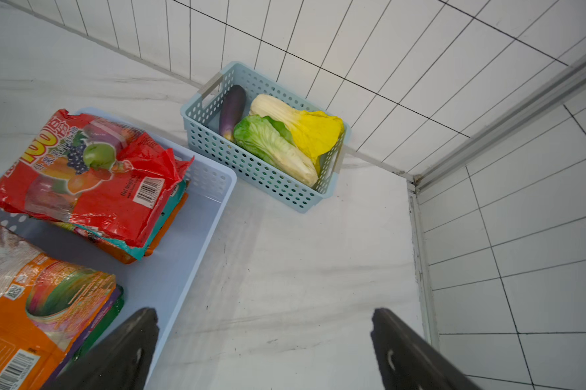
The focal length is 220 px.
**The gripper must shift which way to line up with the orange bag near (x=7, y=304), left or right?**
Looks like left.

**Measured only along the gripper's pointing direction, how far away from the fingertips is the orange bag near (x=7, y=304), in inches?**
3.1 inches along the approach axis.

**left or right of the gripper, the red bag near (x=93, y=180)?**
Left, that's it.

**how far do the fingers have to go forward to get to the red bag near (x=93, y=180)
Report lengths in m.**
0.160 meters ahead.

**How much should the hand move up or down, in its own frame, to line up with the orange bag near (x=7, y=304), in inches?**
Move 3.6 inches down.

